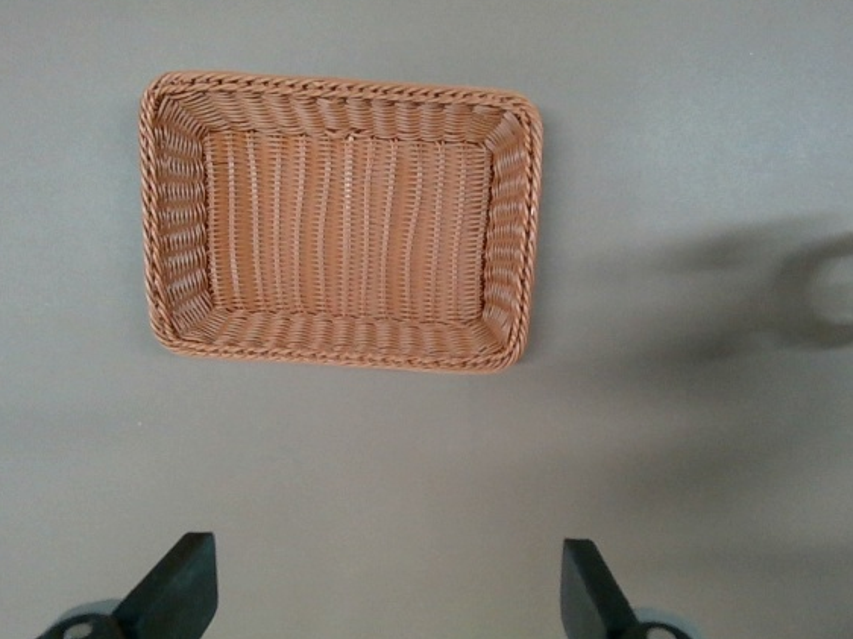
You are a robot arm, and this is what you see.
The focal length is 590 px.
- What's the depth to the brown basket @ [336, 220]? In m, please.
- Close to 0.572 m.
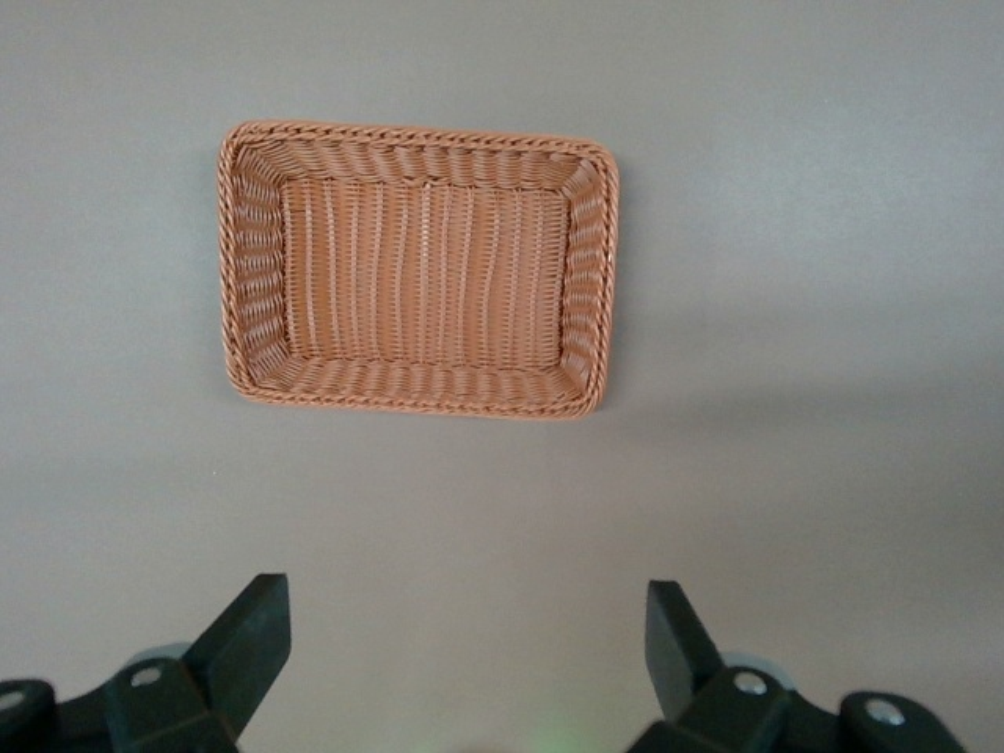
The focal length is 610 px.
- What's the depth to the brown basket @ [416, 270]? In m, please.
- Close to 0.592 m.
